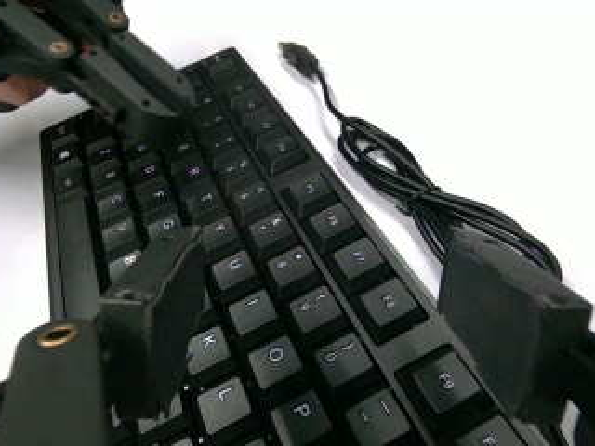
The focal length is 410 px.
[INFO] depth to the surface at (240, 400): 12.1 cm
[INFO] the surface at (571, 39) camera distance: 23.5 cm
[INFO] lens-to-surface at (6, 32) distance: 14.4 cm
